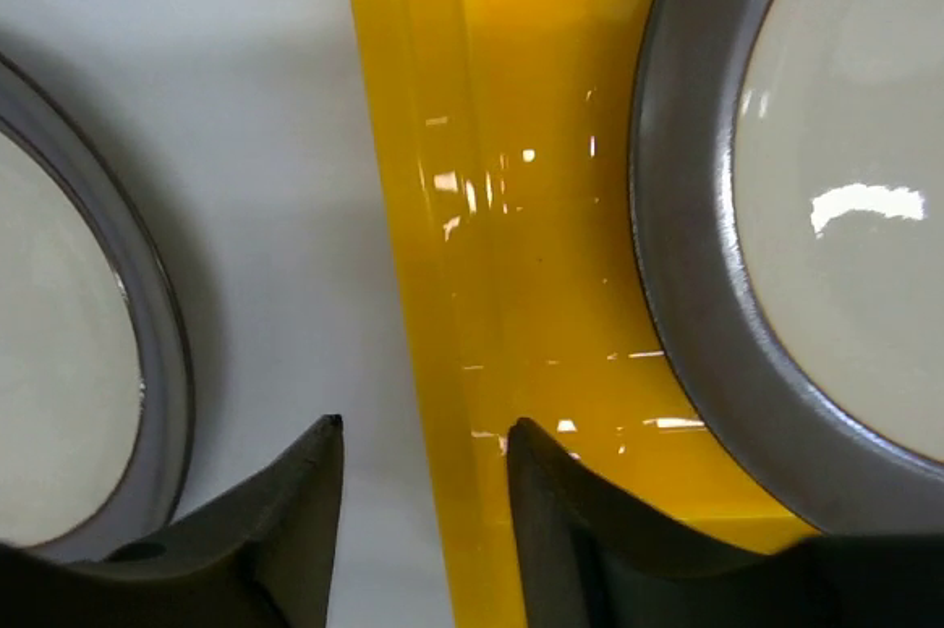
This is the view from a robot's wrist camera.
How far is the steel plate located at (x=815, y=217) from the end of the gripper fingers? Around 11.3 cm, I'd say.
